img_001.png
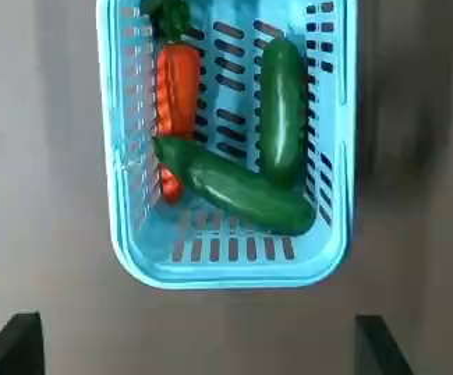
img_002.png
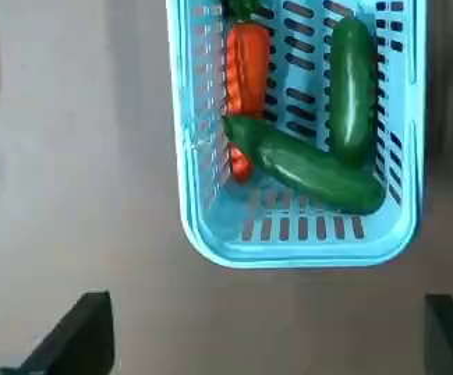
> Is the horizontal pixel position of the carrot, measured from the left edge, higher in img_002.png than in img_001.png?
yes
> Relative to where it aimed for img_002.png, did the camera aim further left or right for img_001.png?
right
